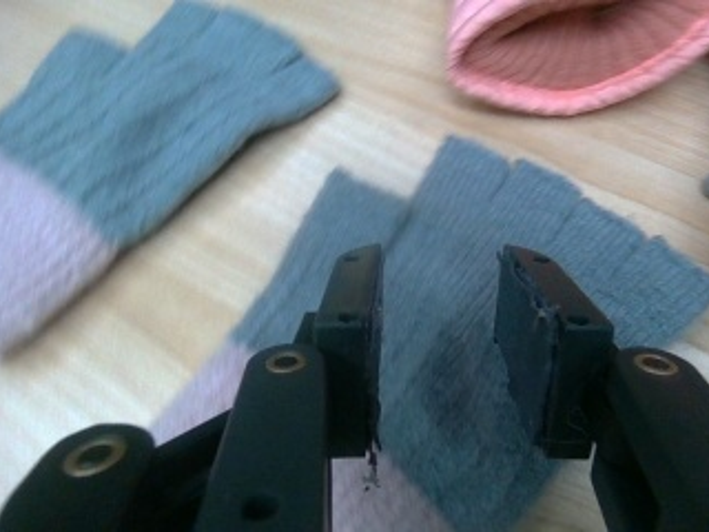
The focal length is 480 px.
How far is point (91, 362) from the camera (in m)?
0.149
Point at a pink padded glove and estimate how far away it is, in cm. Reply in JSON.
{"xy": [548, 56], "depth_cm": 17.4}
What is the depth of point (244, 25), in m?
0.201
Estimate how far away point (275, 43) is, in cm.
19.5
